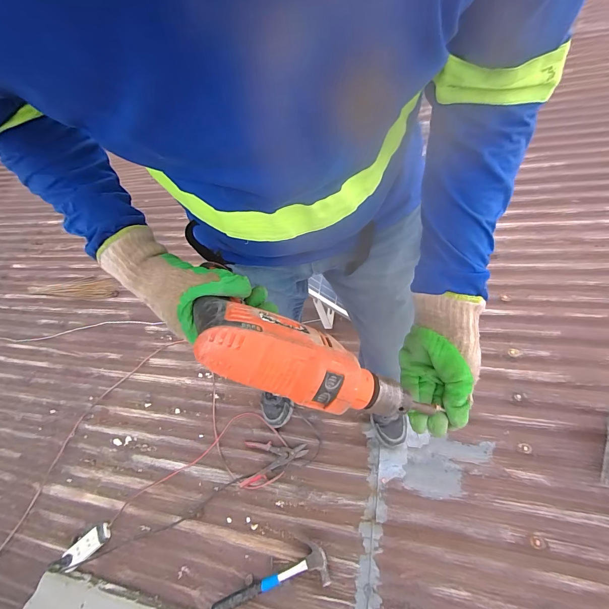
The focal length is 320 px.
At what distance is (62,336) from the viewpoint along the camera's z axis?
1.67 metres

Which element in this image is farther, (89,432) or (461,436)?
(89,432)

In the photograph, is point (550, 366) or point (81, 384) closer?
point (550, 366)

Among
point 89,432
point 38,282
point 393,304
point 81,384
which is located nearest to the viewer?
point 393,304

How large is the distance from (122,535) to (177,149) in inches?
51.78

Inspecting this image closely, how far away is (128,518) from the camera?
109.5cm

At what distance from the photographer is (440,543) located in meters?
0.90

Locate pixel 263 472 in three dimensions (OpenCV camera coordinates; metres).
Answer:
(-0.137, 0.558, 1.074)

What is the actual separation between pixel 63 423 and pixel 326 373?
1.56 metres

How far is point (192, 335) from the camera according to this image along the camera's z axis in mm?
333

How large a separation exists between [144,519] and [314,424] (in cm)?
64.5

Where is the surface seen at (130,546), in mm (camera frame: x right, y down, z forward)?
(-564, 784, 1044)

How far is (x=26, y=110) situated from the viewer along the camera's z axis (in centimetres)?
30.8

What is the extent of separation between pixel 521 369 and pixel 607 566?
528mm

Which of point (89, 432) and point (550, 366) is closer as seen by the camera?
point (550, 366)

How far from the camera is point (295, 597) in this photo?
886 millimetres

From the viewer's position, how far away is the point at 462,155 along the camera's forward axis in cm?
31.2

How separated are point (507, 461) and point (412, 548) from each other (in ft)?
1.24

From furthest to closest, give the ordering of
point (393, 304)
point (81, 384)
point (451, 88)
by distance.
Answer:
1. point (81, 384)
2. point (393, 304)
3. point (451, 88)

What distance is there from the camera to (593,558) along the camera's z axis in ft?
2.66

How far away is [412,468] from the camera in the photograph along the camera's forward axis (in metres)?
1.00

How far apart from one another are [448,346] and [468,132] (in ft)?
0.70

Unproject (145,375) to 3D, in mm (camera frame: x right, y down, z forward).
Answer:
(-698, 314, 1421)
